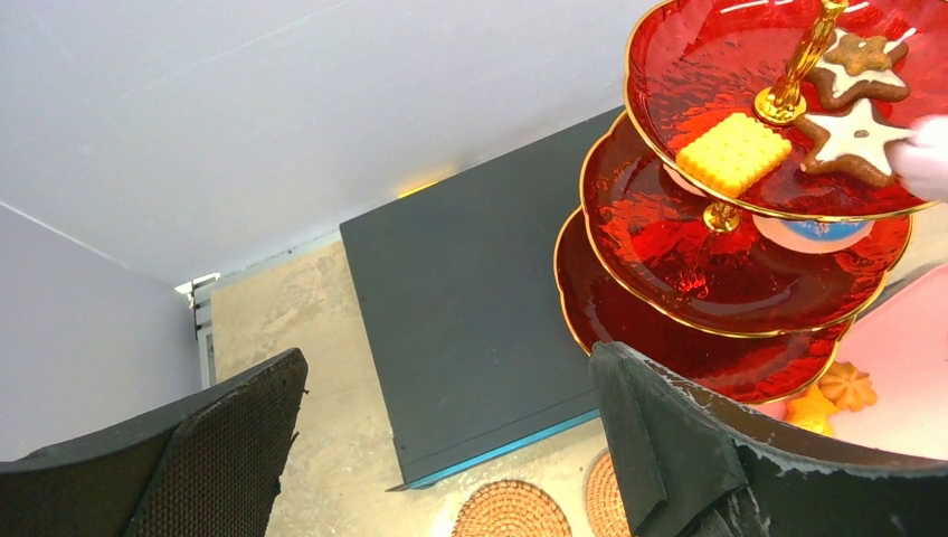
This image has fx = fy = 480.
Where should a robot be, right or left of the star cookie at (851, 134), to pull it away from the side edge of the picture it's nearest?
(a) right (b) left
(b) left
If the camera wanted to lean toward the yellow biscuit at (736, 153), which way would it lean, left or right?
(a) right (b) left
(a) right
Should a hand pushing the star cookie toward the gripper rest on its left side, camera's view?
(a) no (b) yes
(a) no
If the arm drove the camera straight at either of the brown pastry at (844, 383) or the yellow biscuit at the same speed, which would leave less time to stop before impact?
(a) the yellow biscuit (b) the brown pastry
(a) the yellow biscuit
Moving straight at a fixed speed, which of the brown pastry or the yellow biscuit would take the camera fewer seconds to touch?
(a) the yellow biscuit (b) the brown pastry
(a) the yellow biscuit
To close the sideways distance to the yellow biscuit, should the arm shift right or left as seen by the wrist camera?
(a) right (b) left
(a) right
